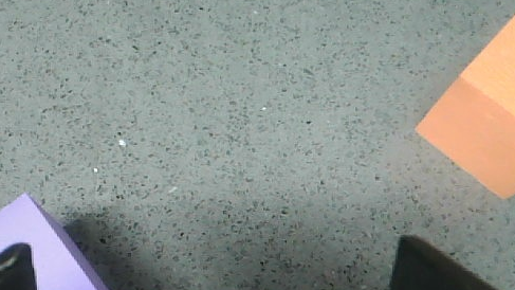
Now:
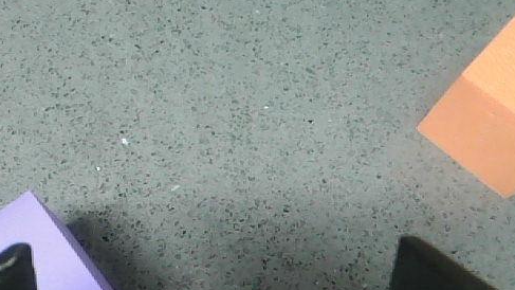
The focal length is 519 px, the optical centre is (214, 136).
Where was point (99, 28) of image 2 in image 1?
[97, 29]
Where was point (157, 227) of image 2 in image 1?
[154, 229]
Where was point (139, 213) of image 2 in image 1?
[136, 215]
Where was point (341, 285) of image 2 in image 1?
[339, 287]
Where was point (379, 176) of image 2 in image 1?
[377, 177]
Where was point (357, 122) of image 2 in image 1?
[356, 123]
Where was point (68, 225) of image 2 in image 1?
[65, 228]
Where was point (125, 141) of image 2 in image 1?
[122, 142]
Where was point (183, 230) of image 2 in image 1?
[181, 232]
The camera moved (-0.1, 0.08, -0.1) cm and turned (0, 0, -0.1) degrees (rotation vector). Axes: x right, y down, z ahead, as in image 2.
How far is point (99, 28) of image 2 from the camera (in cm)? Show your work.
In image 1: (97, 29)
Lens distortion: small
Without the rotation = (97, 29) rotated by (0, 0, 0.1) degrees = (97, 29)
Parallax in x = 97 - 99 = -2 px, too small to triangulate
Estimated depth ~ 32.3 cm
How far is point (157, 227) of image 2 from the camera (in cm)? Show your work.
In image 1: (154, 229)
Lens distortion: small
Without the rotation = (154, 229) rotated by (0, 0, 0.1) degrees = (154, 229)
Parallax in x = 154 - 157 = -3 px, too small to triangulate
Estimated depth ~ 27.5 cm
